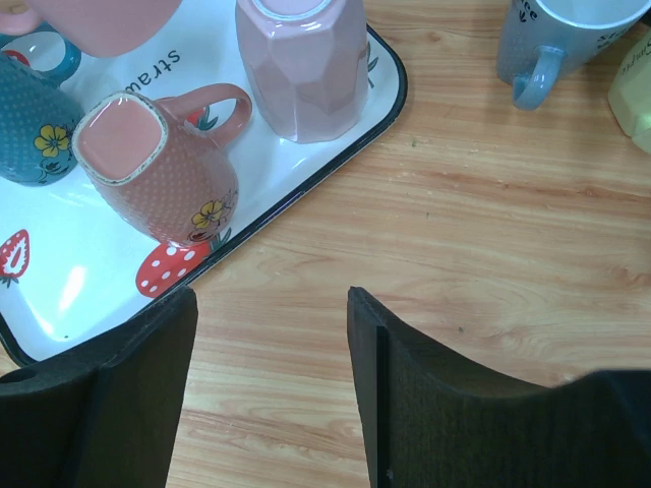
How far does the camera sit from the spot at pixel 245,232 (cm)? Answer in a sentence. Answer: The camera sees the spot at pixel 245,232 at a depth of 30 centimetres.
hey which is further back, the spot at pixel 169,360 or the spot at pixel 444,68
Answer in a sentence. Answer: Between the spot at pixel 169,360 and the spot at pixel 444,68, the greater distance from the camera belongs to the spot at pixel 444,68.
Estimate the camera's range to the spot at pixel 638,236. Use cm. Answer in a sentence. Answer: The depth at the spot at pixel 638,236 is 31 centimetres.
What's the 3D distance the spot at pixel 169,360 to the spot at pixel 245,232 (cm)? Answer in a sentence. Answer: The real-world distance between the spot at pixel 169,360 and the spot at pixel 245,232 is approximately 20 centimetres.
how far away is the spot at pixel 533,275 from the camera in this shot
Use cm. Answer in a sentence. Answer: Seen from the camera, the spot at pixel 533,275 lies at a depth of 31 centimetres.
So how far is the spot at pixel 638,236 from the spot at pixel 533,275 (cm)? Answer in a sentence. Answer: Measured point to point, the spot at pixel 638,236 and the spot at pixel 533,275 are 7 centimetres apart.
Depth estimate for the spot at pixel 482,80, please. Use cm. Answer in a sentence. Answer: The depth at the spot at pixel 482,80 is 33 centimetres.
